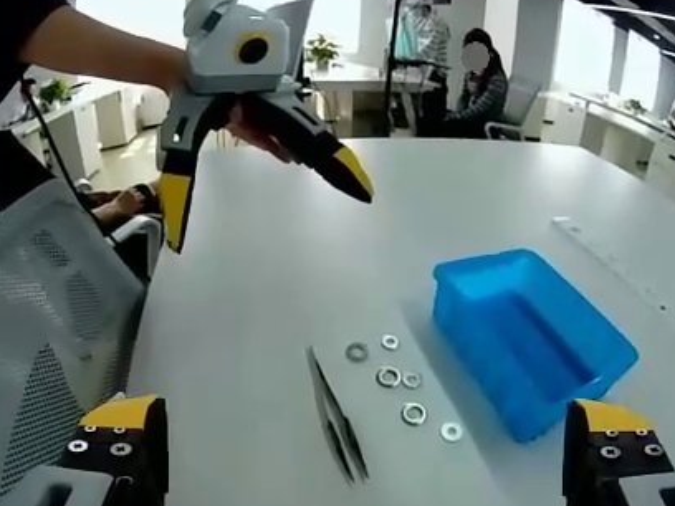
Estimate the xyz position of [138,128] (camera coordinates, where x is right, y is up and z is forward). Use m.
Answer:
(-2.659, 1.611, 3.871)

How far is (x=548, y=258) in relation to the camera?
0.397m

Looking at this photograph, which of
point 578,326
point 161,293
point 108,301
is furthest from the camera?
point 161,293

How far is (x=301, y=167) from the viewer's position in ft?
2.089

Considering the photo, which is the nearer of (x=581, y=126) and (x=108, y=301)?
(x=108, y=301)

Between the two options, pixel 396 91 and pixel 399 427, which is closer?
pixel 399 427

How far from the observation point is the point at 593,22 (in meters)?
3.310

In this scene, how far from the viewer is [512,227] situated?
0.462 metres

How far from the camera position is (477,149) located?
2.599ft

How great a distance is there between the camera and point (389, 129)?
7.752ft

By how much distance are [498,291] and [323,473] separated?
245 millimetres

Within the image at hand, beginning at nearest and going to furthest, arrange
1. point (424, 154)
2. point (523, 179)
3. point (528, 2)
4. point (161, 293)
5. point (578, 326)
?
point (578, 326)
point (161, 293)
point (523, 179)
point (424, 154)
point (528, 2)

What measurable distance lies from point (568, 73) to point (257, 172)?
201.66 inches

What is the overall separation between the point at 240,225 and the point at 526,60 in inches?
172.43

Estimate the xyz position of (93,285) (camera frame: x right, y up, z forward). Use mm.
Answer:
(-232, -31, 272)

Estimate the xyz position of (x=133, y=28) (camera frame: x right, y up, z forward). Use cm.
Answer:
(-258.7, 269.9, 310.0)

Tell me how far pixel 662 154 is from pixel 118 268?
2.872m

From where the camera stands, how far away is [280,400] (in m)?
0.241

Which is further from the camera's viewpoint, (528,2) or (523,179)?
(528,2)

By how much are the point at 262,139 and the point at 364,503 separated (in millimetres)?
295

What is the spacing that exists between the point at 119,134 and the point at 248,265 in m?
4.118

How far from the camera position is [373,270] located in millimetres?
376

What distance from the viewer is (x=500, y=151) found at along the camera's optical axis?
0.798m
